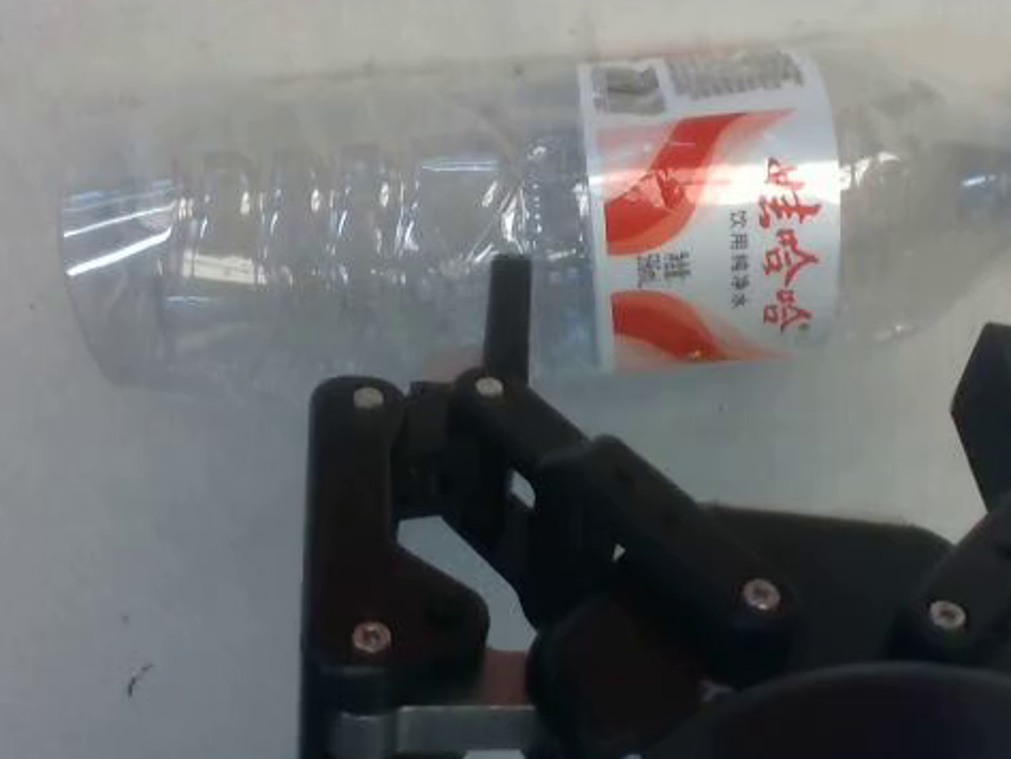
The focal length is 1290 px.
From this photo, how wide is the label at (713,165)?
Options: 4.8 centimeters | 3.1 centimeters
4.8 centimeters
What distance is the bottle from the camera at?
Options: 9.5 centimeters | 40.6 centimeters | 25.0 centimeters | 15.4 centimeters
25.0 centimeters
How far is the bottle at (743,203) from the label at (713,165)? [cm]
0.9 centimeters.
